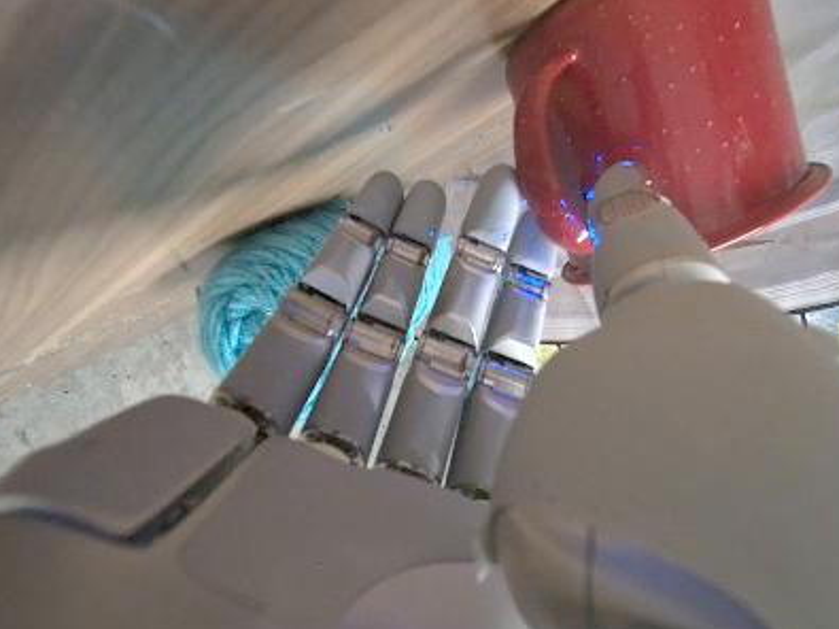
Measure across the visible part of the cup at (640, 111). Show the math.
Real span ~ 8.2 cm
Opposite edges: (516, 150), (784, 68)
Apparent span = sqrt((784 - 516)**2 + (150 - 68)**2) = 280 px
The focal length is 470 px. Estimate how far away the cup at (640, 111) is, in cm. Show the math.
Distance = focal length * real span / apparent span = 470 * 8.2 / 280 = 13.8 cm
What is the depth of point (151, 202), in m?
0.13
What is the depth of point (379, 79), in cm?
12.4
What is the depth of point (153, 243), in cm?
16.6
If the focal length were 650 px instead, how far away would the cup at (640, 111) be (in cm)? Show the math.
Distance = focal length * real span / apparent span = 650 * 8.2 / 280 = 19.0 cm
